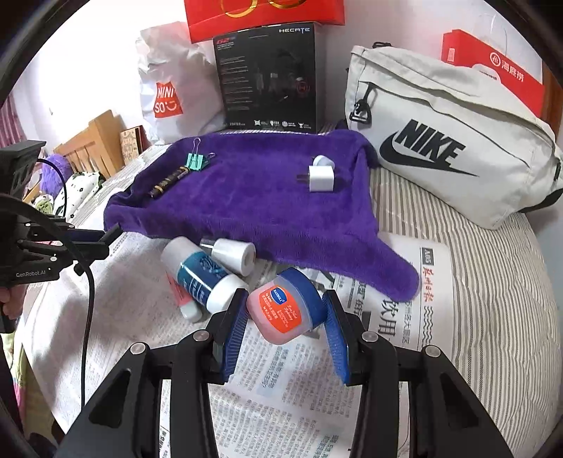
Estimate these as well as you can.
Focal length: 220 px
- the newspaper sheets or the small white cylindrical cap in front: The newspaper sheets
- Euclidean the white plug adapter near [320, 178]–the newspaper sheets near [289, 398]: 22.1 centimetres
- width of the white plug adapter: 3.0 centimetres
- true distance the purple plush towel near [253, 211] to the blue label near [202, 275]: 11.2 centimetres
- distant one of the white plug adapter, the blue label: The white plug adapter
- camera range to the purple plush towel: 24.3 centimetres
